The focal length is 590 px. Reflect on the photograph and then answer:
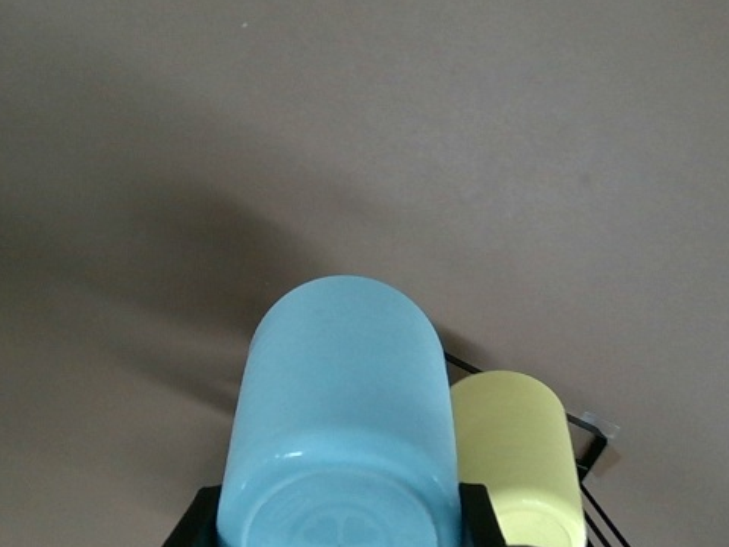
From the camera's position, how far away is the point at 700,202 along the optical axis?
0.380 metres

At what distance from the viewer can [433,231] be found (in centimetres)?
37.4

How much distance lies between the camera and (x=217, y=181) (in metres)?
0.358

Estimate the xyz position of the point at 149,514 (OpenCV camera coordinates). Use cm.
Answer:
(-14.9, 16.7, 40.7)

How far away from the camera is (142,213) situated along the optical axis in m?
0.360

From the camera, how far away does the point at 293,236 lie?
1.210ft

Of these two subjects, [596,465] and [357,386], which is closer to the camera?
[357,386]

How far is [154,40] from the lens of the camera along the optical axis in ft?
1.108

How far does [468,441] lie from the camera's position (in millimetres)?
278

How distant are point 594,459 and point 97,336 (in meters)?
0.350

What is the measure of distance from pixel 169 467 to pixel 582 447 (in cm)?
29.0

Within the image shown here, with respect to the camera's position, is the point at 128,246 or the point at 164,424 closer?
the point at 128,246

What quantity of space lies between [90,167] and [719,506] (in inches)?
19.85

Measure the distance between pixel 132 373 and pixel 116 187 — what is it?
0.119 meters

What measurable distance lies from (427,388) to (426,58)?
247 millimetres

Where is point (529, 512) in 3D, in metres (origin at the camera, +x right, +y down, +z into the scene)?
(0.071, 0.103, 0.248)

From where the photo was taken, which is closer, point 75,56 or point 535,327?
point 75,56

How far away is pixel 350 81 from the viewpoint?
34.9cm

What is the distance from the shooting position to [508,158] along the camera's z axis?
0.366 metres

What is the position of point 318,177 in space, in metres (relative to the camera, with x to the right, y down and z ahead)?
(-0.028, -0.058, 0.361)

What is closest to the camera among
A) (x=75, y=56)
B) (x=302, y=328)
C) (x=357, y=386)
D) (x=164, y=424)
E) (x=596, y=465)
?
(x=357, y=386)

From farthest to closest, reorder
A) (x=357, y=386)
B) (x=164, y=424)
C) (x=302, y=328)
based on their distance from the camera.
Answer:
(x=164, y=424), (x=302, y=328), (x=357, y=386)

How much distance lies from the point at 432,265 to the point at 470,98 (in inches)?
4.13
